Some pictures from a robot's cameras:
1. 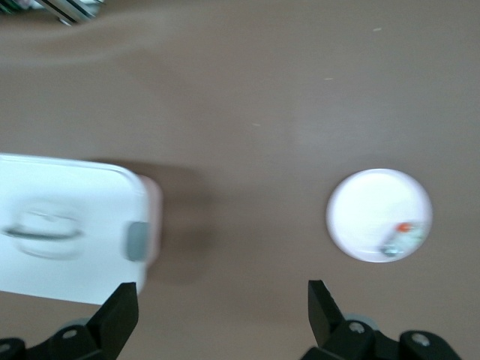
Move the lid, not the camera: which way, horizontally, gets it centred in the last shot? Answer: right
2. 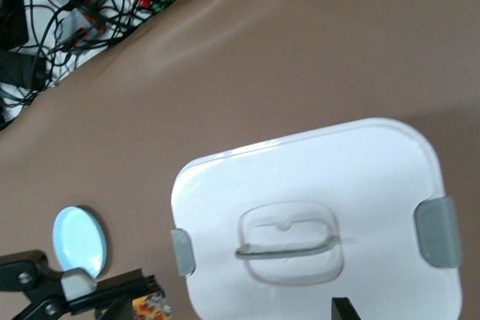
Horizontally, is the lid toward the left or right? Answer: right
